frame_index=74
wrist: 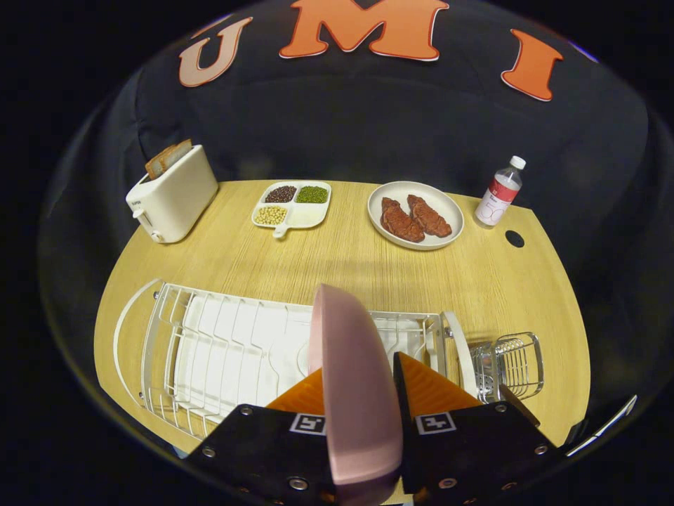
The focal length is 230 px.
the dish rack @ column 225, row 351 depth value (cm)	25.8
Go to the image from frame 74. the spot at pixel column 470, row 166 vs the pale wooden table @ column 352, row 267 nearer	pale wooden table @ column 352, row 267
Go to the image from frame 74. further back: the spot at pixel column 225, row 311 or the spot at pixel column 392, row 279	spot at pixel column 392, row 279
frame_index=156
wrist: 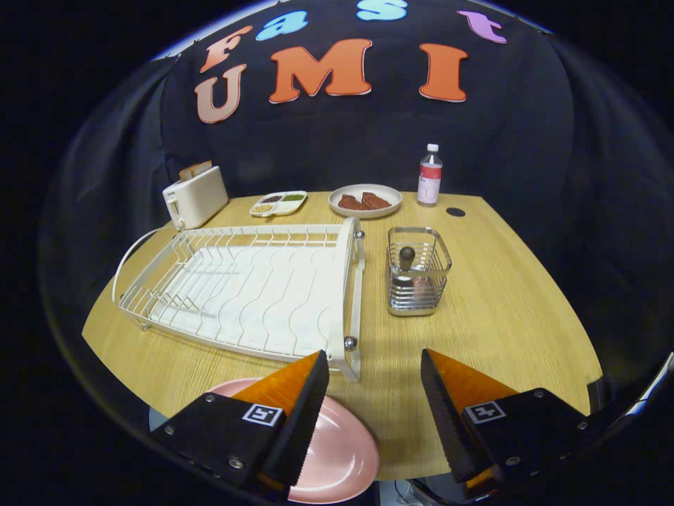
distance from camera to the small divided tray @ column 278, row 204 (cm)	62.3
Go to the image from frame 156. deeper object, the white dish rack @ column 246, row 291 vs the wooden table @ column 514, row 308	white dish rack
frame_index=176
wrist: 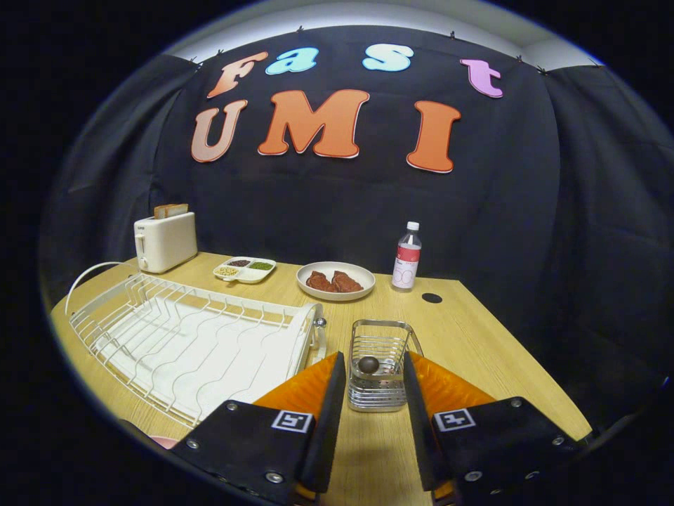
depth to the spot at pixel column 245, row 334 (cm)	30.7
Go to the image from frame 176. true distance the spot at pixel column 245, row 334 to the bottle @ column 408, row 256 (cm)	39.9
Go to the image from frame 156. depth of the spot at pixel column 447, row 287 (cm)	31.3
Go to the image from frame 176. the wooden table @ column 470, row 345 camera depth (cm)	31.3
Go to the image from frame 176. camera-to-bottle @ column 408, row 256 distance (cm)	52.4
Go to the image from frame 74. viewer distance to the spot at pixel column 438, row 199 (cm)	45.5
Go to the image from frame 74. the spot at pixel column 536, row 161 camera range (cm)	37.7
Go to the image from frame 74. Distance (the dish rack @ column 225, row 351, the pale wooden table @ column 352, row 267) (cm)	23.9
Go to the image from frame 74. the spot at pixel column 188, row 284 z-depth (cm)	33.4
